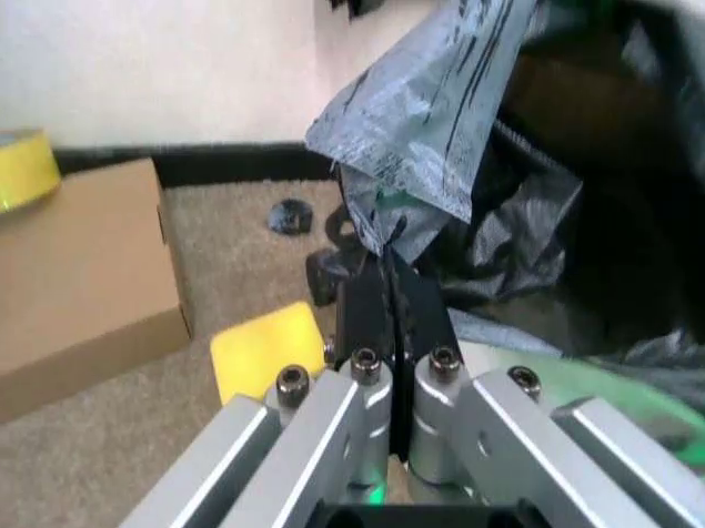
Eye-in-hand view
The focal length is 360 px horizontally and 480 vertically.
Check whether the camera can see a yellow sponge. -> Yes.
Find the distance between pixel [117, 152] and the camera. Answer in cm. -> Somewhere near 46.1 cm.
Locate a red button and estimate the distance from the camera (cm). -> I don't see the red button anywhere in the frame.
